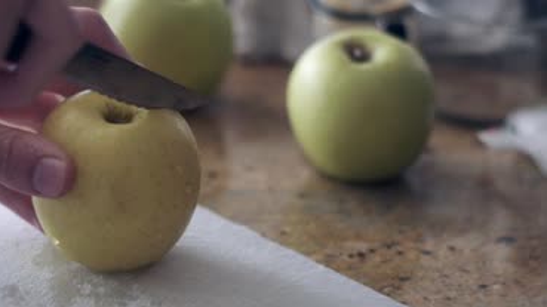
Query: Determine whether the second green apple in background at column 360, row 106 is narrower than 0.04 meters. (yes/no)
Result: No
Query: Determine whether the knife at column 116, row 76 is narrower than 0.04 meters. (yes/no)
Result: Yes
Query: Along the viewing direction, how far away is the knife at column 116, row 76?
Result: 0.853 meters
